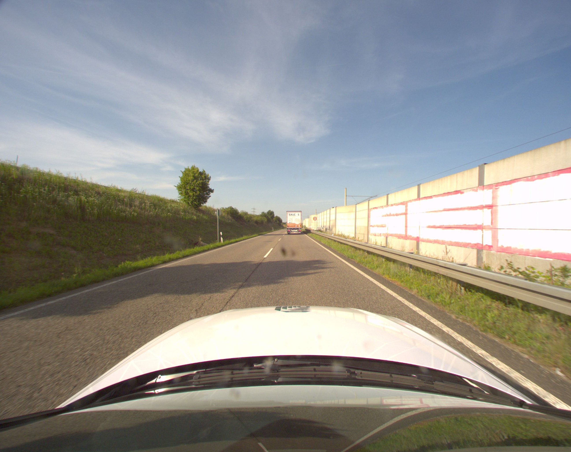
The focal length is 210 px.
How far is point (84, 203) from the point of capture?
1228cm

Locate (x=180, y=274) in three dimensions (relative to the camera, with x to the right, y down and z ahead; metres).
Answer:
(-3.49, 1.56, 6.81)

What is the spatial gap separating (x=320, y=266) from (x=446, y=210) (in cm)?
967

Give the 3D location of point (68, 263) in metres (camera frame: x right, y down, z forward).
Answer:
(-8.09, 1.39, 7.82)

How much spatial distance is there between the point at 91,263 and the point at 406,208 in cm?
1943

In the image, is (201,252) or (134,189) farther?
(134,189)

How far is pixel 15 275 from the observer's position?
6299 mm

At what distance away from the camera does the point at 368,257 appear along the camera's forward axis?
9300 mm

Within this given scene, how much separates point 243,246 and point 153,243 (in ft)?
18.6

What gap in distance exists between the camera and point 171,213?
67.8 ft

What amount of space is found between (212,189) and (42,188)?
815 inches

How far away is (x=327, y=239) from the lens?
2091cm

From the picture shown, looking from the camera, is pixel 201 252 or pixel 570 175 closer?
pixel 570 175

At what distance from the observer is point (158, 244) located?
13644 mm

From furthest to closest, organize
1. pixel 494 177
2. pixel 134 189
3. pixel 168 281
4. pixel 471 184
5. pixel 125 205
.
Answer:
pixel 134 189, pixel 125 205, pixel 471 184, pixel 494 177, pixel 168 281

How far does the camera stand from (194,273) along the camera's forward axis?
6.93m

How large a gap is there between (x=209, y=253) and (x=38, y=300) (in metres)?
7.67

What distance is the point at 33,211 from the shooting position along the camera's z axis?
9362 mm

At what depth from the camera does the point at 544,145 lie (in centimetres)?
777

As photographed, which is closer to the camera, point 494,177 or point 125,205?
point 494,177

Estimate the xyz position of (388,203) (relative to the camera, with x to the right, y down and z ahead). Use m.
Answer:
(9.28, -2.01, 20.09)

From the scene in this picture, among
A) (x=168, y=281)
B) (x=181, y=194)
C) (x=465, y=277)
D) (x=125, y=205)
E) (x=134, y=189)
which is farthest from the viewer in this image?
(x=181, y=194)

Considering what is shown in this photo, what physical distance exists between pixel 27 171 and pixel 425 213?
79.0 feet
